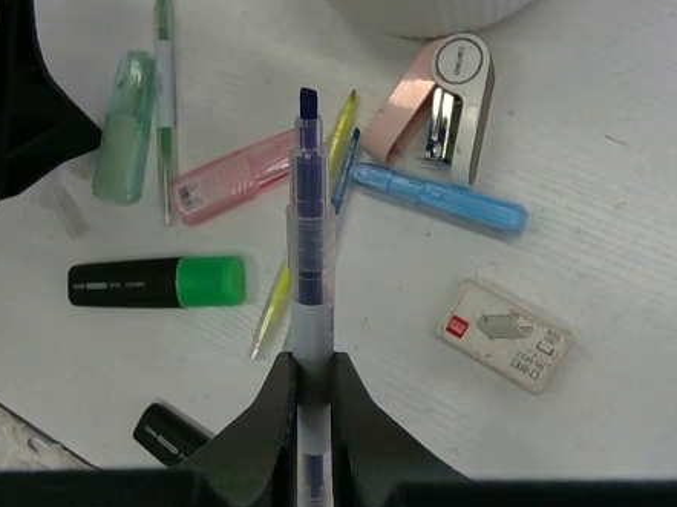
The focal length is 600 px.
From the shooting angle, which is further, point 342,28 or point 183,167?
point 183,167

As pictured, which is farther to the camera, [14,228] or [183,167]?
[14,228]

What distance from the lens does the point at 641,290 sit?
0.270 m

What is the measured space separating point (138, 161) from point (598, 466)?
0.276 m

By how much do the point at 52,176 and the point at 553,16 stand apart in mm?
286

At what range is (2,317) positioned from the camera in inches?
14.11

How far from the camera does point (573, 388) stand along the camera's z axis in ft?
0.902

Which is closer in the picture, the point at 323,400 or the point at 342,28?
the point at 323,400

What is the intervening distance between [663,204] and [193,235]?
0.758ft

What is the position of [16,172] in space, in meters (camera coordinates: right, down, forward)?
(-0.156, -0.039, 0.287)

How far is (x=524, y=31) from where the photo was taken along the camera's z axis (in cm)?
28.9

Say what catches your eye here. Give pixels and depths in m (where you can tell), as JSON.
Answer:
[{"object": "yellow pen", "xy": [274, 302], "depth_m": 0.312}, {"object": "pinkish mini stapler", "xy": [441, 107], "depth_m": 0.275}, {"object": "small pale box", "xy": [507, 337], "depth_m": 0.269}, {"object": "pastel blue marker", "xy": [441, 199], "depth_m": 0.274}, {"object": "thin clear pen", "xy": [308, 192]}]

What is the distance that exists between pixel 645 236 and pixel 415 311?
10.8cm

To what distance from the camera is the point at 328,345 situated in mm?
136

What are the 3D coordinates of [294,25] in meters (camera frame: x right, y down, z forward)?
(-0.023, -0.119, 0.319)

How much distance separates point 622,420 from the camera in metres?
0.269

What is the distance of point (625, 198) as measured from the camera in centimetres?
27.4

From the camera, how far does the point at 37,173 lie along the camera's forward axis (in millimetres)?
297
